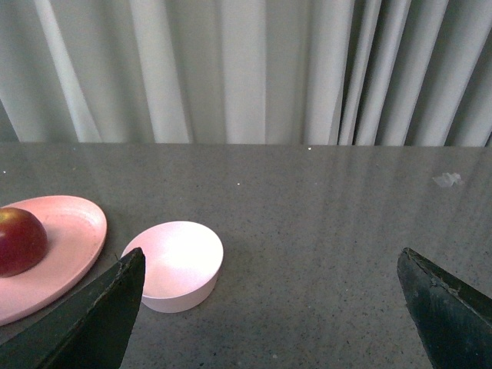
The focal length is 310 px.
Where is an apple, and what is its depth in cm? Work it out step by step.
Location: (23, 234)
Edges: (23, 210), (23, 270)
Span in pixels = 270 - 210 = 60 px
Physical span ~ 7.7 cm
Distance from the camera = focal length * physical span / span in pixels = 310 * 7.7 / 60 = 39.8 cm
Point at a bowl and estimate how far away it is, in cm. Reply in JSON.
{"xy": [183, 251], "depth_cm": 41.8}
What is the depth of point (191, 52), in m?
0.644
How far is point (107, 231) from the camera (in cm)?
46.6
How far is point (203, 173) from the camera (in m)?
0.612
